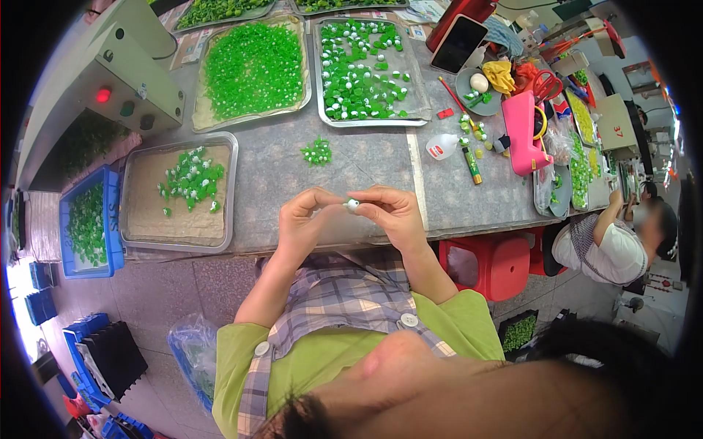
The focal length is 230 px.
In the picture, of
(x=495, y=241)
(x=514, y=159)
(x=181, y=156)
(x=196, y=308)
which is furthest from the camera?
(x=196, y=308)

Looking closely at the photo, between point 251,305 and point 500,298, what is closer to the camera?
point 251,305

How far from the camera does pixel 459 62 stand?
1.352 feet

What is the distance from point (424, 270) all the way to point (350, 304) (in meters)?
0.119

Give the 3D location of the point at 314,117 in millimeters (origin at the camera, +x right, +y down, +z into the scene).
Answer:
(-64, -200, 362)

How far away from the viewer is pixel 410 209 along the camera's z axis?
269 millimetres

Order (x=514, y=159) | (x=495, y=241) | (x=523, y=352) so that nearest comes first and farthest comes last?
(x=514, y=159), (x=495, y=241), (x=523, y=352)

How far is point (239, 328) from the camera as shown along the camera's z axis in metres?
0.303

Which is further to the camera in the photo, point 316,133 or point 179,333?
point 179,333

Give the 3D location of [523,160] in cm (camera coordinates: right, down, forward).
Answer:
(40.2, -16.2, 39.4)

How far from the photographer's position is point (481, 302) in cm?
32.8

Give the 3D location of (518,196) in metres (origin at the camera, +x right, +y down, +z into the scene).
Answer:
(0.410, -0.083, 0.434)

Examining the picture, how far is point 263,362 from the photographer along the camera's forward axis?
21.1 centimetres

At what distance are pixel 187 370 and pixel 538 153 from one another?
5.749 ft

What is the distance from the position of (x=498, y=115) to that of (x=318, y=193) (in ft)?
1.636

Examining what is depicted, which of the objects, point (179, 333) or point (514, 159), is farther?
point (179, 333)

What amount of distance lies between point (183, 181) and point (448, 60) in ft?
2.120

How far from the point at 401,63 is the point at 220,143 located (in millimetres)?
399

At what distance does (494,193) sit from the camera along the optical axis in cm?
42.2

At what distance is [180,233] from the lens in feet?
1.075

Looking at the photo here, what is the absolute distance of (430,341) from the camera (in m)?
0.233

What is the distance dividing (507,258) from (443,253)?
0.336m

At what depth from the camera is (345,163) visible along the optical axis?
0.375 m
